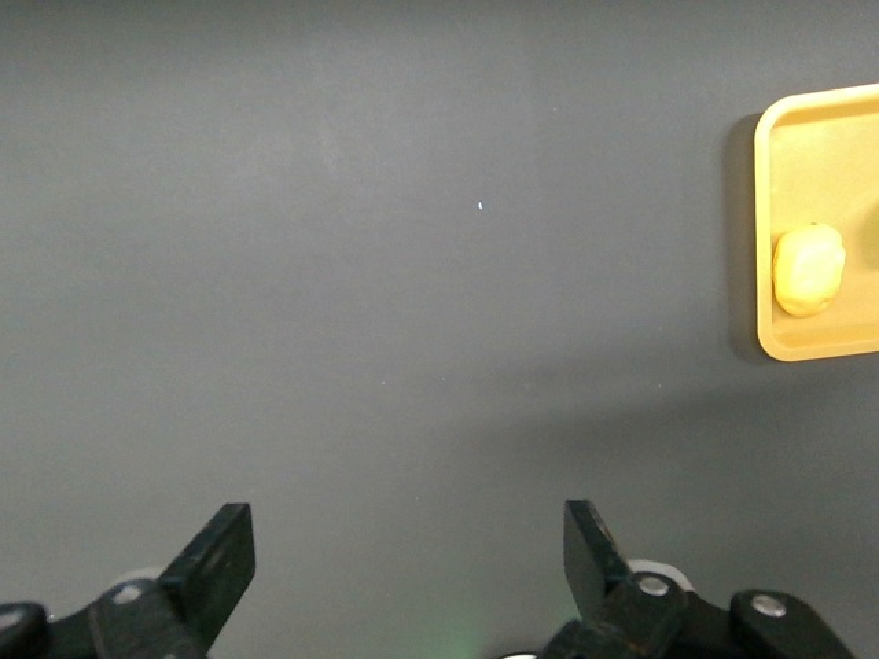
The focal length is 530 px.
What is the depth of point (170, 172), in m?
0.558
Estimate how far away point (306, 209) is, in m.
0.561
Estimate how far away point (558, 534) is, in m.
0.623
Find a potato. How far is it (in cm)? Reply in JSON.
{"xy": [808, 271], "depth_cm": 51.6}
